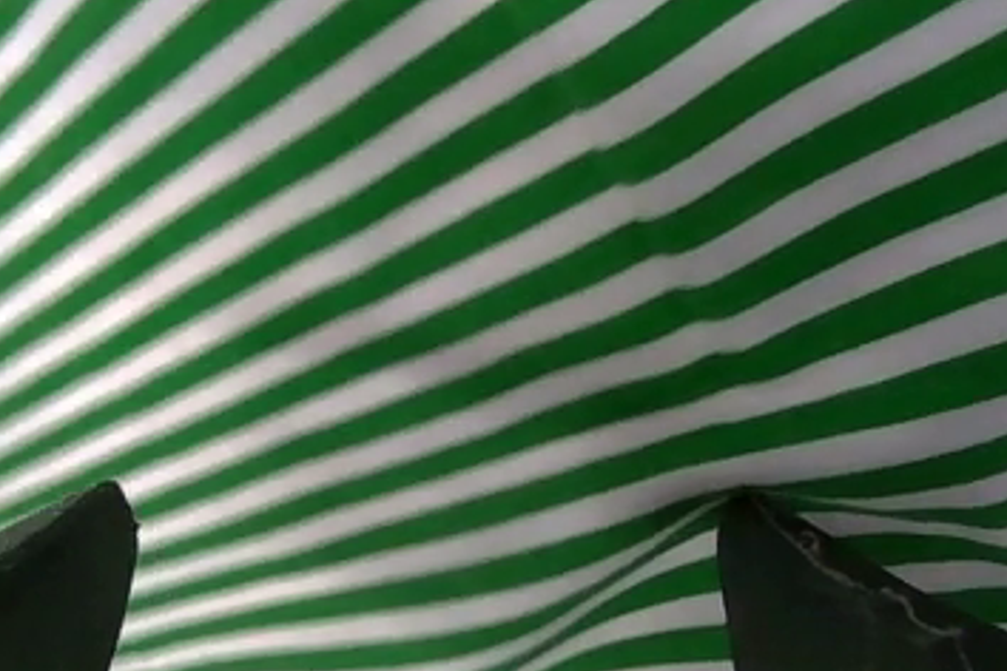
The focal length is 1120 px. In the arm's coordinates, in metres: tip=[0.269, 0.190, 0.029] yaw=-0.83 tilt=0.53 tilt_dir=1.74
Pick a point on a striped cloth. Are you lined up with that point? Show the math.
Striped cloth: pixel (436, 137)
Where the gripper would land: (479, 453)
Error right in the image ≈ -0.005 m
Error up in the image ≈ 0.048 m
Image right, in the arm's axes = (cos(yaw), sin(yaw)) = (cos(-0.83), sin(-0.83)) = (0.675, -0.738)
Image up, in the arm's axes = (-sin(yaw), cos(yaw)) = (0.738, 0.675)
Move = error right × image right + error up × image up = -0.005 × (0.675, -0.738) + 0.048 × (0.738, 0.675) = (0.032, 0.036) m
New position = tip + move = (0.269, 0.190) + (0.032, 0.036) = (0.301, 0.226) m
Distance to move = √(0.032² + 0.036²) = 0.048 m
Lined up (within 0.02 m)? 0.048 ≥ 0.02, so no
